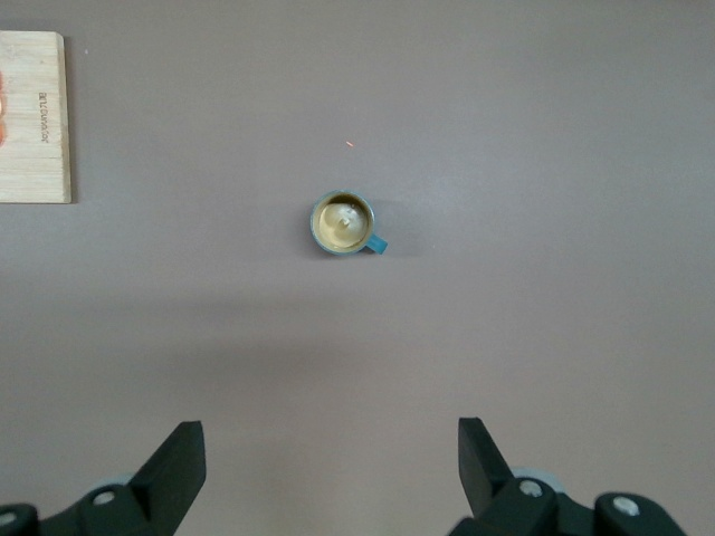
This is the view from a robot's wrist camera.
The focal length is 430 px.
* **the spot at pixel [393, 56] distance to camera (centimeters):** 62.8
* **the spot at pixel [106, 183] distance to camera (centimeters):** 64.0
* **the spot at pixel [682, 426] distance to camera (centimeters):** 67.5
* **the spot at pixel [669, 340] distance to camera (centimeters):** 66.3
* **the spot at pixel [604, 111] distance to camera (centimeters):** 63.6
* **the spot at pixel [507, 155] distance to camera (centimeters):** 64.0
